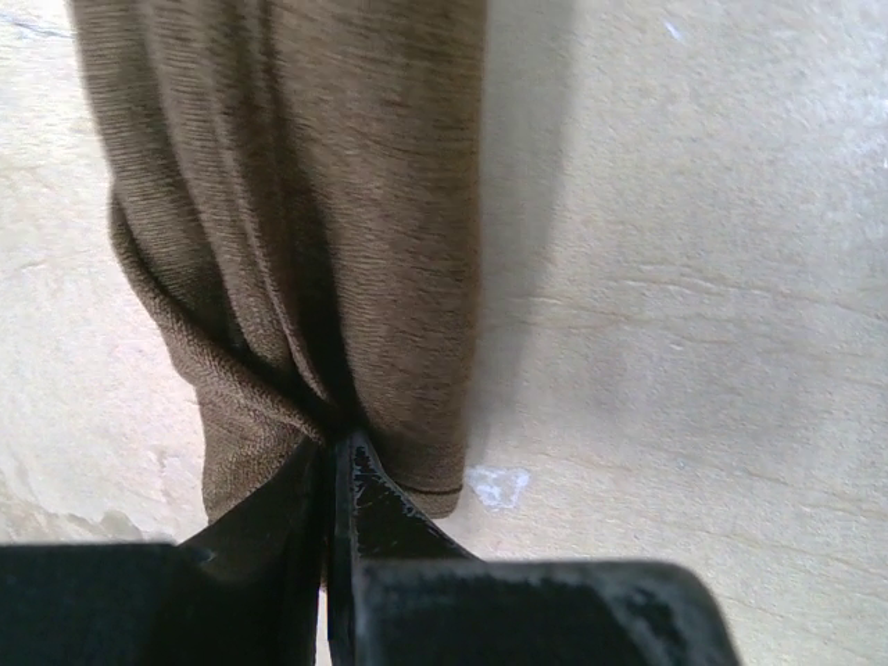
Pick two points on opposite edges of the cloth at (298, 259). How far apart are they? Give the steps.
Physical size ≈ 8.1 cm
Endpoints: (118, 259), (477, 259)
Size in pixels = 477 − 118 = 359 px
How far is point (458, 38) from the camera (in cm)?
10.1
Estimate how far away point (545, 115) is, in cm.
11.4
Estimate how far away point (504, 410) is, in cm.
14.9
